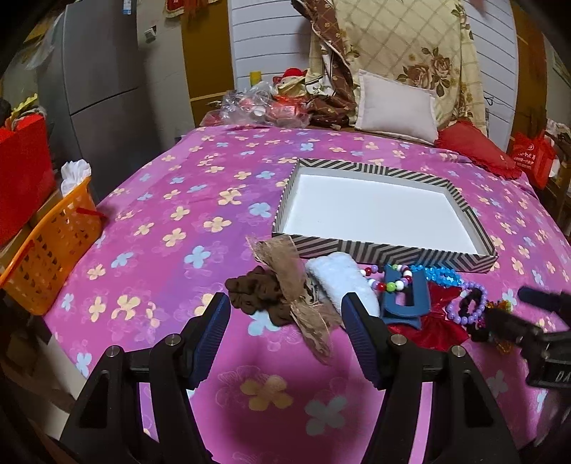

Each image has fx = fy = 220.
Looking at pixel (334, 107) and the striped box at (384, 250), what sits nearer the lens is the striped box at (384, 250).
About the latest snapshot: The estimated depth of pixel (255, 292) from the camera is 19.2 centimeters.
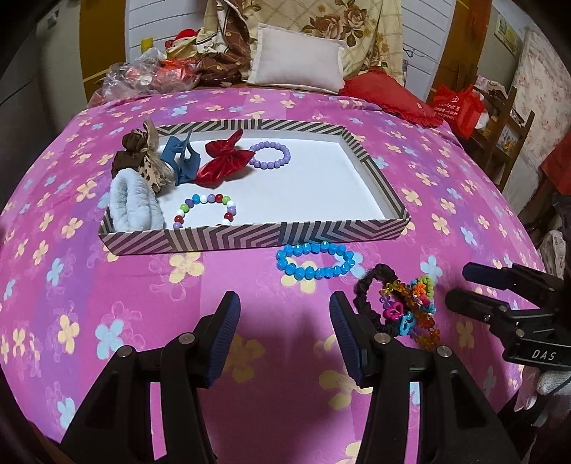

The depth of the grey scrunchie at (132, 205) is 17.1 centimeters.
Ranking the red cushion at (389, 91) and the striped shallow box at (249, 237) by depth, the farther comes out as the red cushion.
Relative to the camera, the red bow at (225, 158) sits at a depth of 26.3 centimeters.
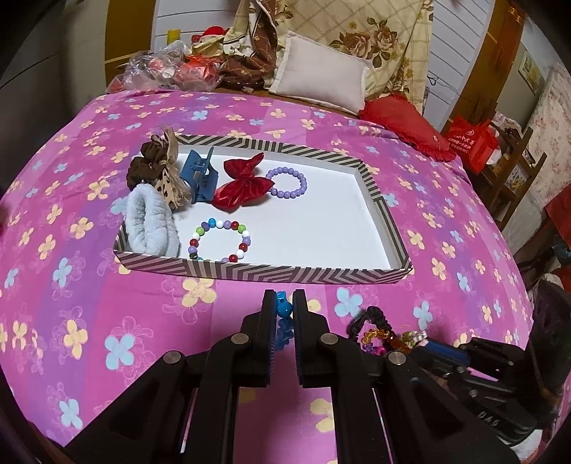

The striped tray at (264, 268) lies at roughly 19.7 centimeters from the camera.
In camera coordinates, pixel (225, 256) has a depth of 22.8 centimeters.
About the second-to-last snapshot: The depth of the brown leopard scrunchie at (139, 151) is 22.1 centimeters.
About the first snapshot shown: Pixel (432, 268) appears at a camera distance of 23.7 centimeters.
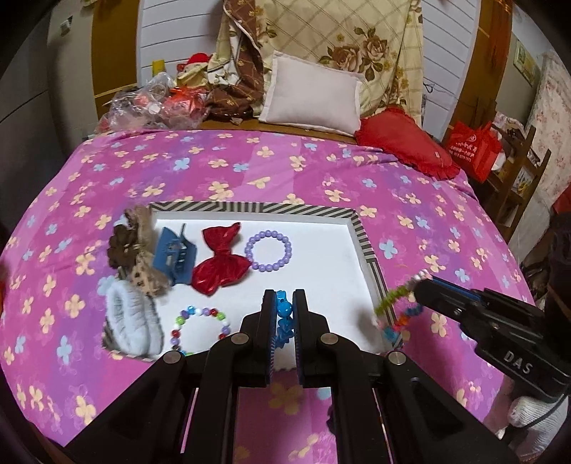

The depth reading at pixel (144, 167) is 42.1 centimeters.
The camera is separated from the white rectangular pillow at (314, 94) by 73.1 centimeters.
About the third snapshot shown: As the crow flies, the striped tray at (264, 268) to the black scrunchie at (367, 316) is 12.2 centimeters.
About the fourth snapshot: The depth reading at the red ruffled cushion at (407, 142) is 63.5 centimeters.
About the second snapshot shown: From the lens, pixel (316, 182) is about 28.9 centimeters away.
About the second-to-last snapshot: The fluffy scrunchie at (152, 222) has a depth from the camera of 18.4 centimeters.
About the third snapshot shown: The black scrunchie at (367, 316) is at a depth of 21.4 centimeters.
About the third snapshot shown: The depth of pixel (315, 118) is 53.0 centimeters.
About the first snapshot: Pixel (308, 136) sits 66.0 centimeters from the camera.
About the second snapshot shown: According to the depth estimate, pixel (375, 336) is 7.8 centimeters from the camera.
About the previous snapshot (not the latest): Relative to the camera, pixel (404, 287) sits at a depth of 25.9 centimeters.
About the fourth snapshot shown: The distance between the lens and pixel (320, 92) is 73.4 centimeters.
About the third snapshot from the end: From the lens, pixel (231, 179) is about 27.0 centimeters away.
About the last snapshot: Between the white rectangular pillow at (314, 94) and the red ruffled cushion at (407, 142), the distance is 40.2 centimeters.
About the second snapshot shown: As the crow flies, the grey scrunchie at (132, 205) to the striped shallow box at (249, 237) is 12.2 centimeters.
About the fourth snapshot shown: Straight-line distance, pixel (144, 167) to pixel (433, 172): 85.7 centimeters.
